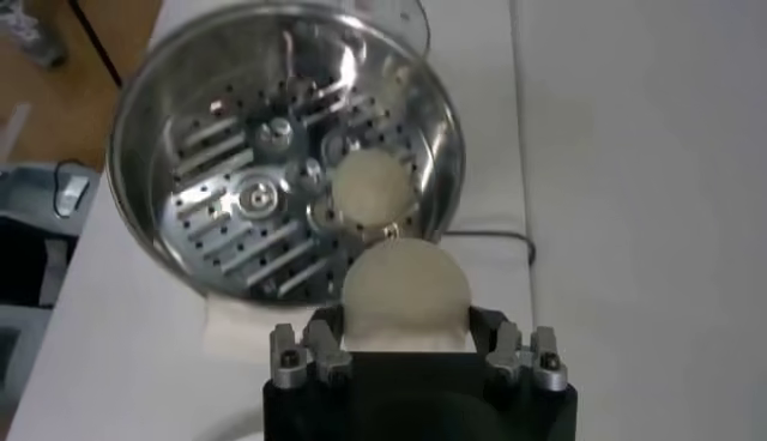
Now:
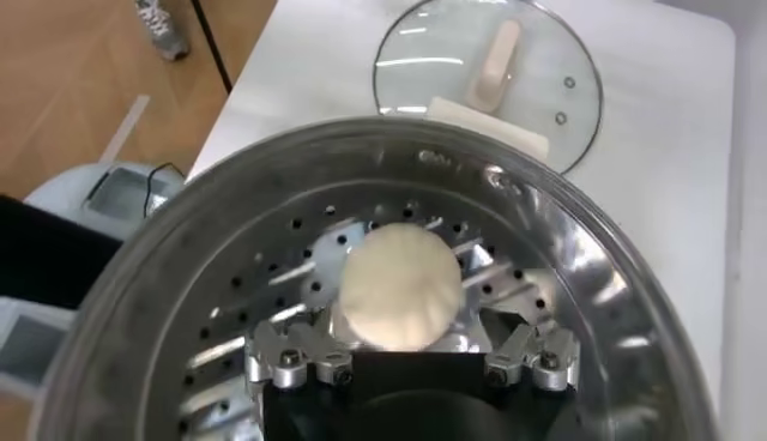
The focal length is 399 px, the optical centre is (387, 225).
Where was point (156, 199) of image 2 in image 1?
[66, 192]
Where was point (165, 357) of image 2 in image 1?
[156, 166]
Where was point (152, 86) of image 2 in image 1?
[31, 94]
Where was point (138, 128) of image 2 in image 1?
[23, 137]
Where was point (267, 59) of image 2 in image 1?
[172, 18]
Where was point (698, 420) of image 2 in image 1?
[452, 119]
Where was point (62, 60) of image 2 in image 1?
out of view
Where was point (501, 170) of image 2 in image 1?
[345, 31]
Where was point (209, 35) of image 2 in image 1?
[91, 32]
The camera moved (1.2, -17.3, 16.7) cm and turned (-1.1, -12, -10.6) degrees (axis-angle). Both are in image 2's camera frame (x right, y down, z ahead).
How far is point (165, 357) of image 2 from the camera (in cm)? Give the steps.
Match in image 1: (156, 166)
Lens distortion: small
Corrected for the turn = (156, 166) rotated by (1.1, 12, 10.6) degrees = (269, 133)
Parallax in y = 133 − 357 = -224 px
Pixels from centre = 133 − 225 = -92 px
Depth = (focal length × move down − pixels from centre × move ahead) / parallax = (399 × (-17.3) − (-92) × 16.7) / (-224) = (-6902.7 − (-1536.4)) / (-224) = -5366.3 / (-224) = 24.0 cm
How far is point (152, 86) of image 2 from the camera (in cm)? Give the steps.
Match in image 1: (31, 94)
Lens distortion: small
Corrected for the turn = (31, 94) rotated by (1.1, 12, 10.6) degrees = (182, 56)
Parallax in x = 182 − 152 = 30 px
Pixels from centre = 182 − 387 = -205 px
Depth = (focal length × move right − pixels from centre × move ahead) / parallax = (399 × 1.2 − (-205) × 16.7) / 30 = (478.8 − (-3423.5)) / 30 = 3902.3 / 30 = 130.1 cm
